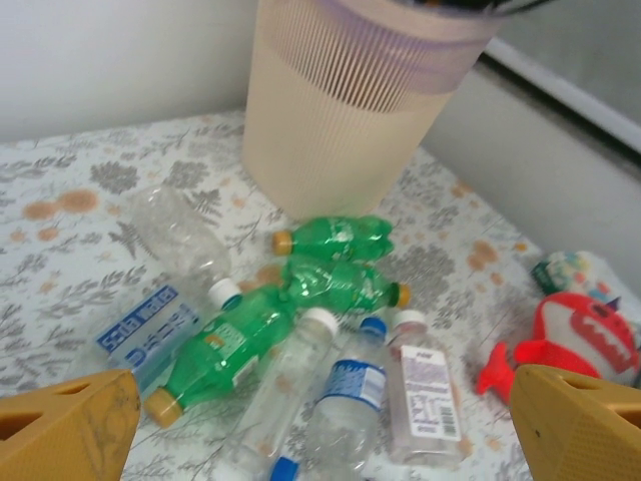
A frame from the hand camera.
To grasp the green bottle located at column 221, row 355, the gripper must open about 0.06m.
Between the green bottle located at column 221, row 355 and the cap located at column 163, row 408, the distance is 0.06m.
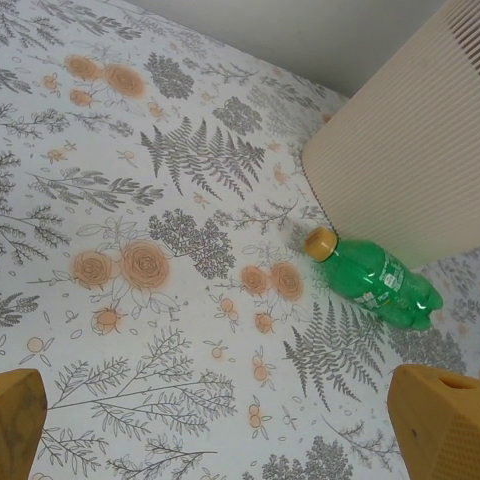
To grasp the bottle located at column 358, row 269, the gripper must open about 0.06m.
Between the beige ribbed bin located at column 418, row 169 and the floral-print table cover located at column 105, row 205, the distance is 0.29m.
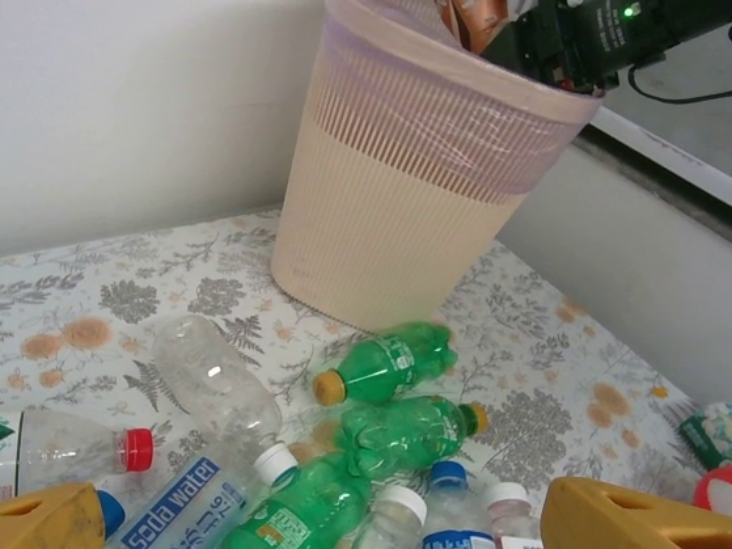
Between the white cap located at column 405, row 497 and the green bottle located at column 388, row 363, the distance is 0.13m.
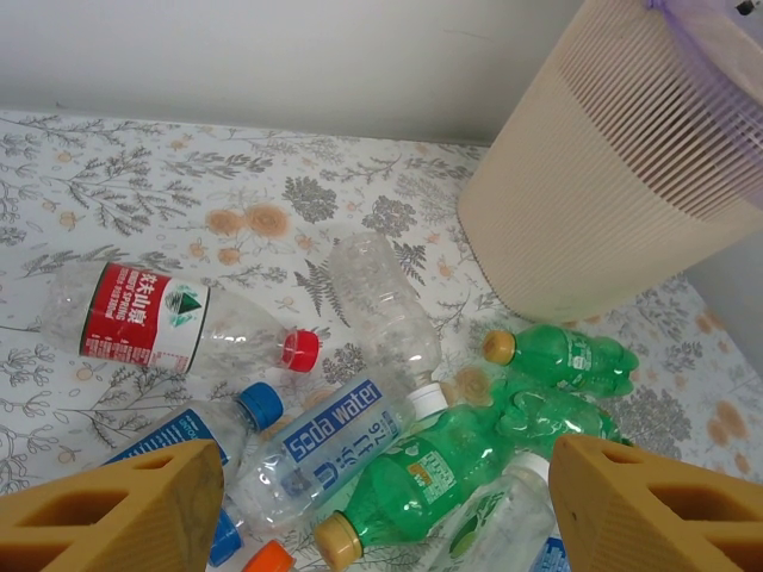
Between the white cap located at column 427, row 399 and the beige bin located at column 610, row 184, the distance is 0.23m.
